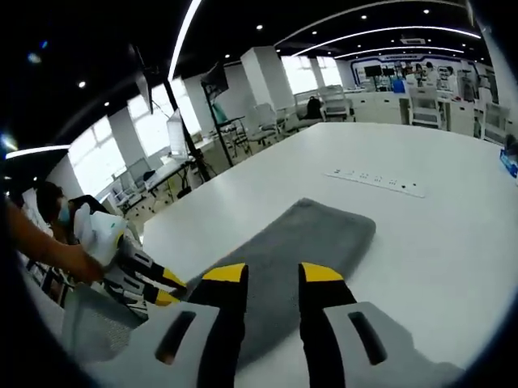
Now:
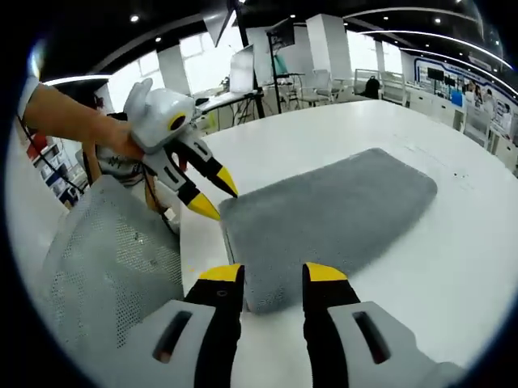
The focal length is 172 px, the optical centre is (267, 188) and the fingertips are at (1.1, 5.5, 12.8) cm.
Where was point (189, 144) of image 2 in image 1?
[133, 256]
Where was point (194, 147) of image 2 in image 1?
[137, 258]
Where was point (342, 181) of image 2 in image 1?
[275, 246]
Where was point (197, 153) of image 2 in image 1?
[141, 263]
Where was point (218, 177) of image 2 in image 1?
[165, 277]
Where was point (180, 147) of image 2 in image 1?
[127, 260]
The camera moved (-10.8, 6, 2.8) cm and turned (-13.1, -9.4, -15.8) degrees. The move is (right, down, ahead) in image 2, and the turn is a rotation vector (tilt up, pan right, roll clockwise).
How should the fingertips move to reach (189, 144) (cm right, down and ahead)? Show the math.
Match in image 1: (133, 256)
Lens distortion: too large to triangulate
Depth by eye ≈ 22.1 cm
Right of the camera ≈ -11.2 cm
Down from the camera ≈ -6.4 cm
Offset = (right, down, depth) − fingertips = (-11.2, -6.4, 22.1) − (1.1, 5.5, 12.8) = (-12.3, -11.9, 9.3) cm
Between the fingers? no
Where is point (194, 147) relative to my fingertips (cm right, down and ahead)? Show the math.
Match in image 1: (137, 258)
Lens distortion: too large to triangulate
Depth by eye ≈ 22.6 cm
Right of the camera ≈ -10.5 cm
Down from the camera ≈ -6.0 cm
Offset = (right, down, depth) − fingertips = (-10.5, -6.0, 22.6) − (1.1, 5.5, 12.8) = (-11.6, -11.5, 9.8) cm
Between the fingers? no
